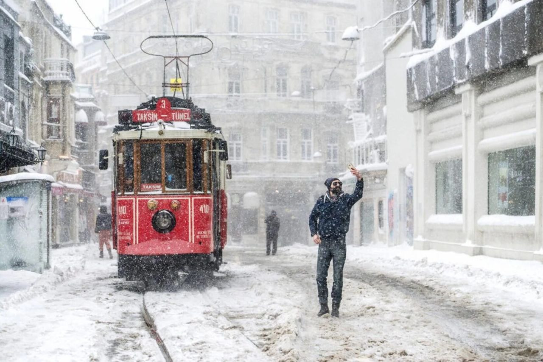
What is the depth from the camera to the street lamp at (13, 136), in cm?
1350.4
